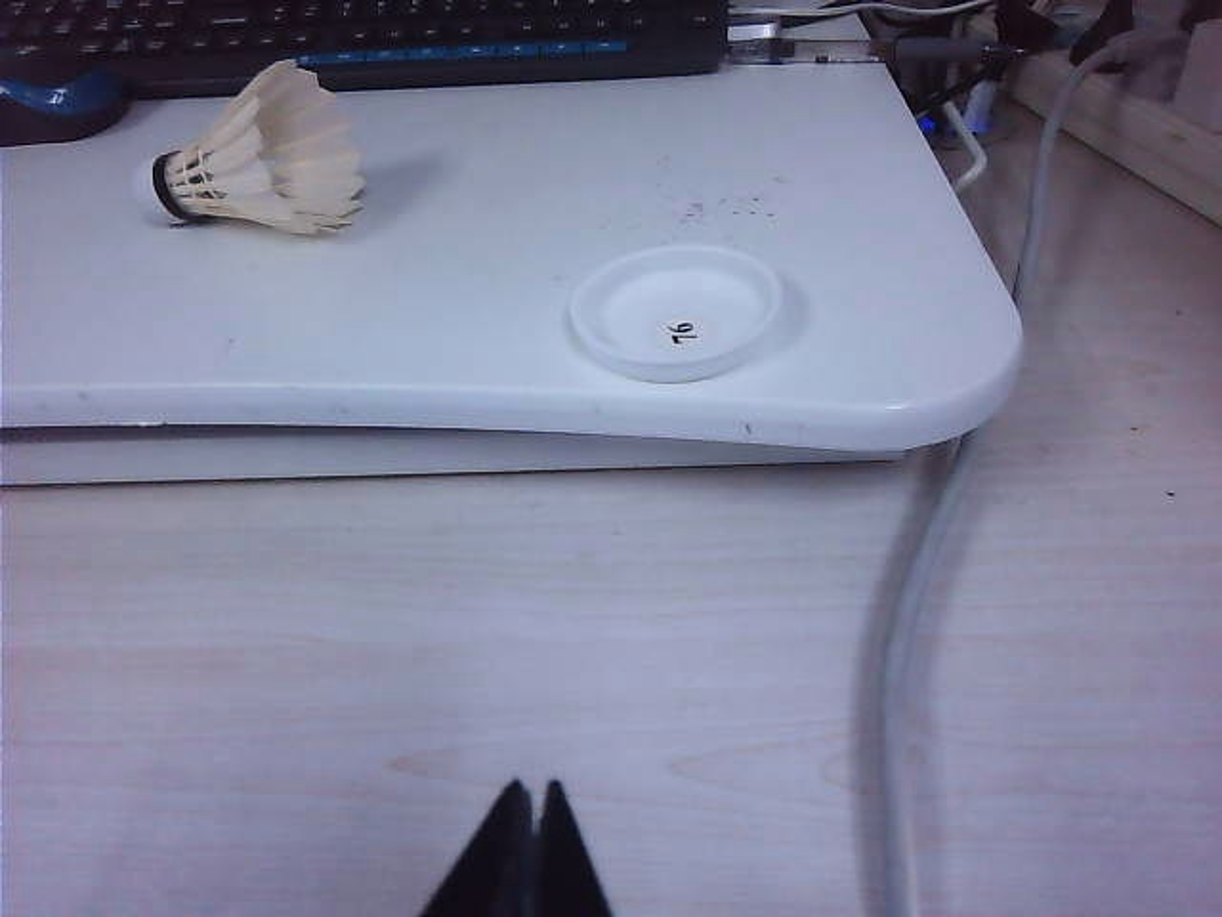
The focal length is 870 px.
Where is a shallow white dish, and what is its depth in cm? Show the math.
Location: (678, 310)
Endpoints: (568, 315), (783, 315)
Span in the image = 783 - 568 = 215 px
Physical span ≈ 7.0 cm
Distance from the camera = focal length · physical span / span in the image = 870 · 7.0 / 215 = 28.3 cm
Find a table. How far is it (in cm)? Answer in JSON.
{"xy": [478, 411], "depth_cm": 27.1}
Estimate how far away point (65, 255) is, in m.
0.347
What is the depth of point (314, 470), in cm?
31.5
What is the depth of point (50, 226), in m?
0.367
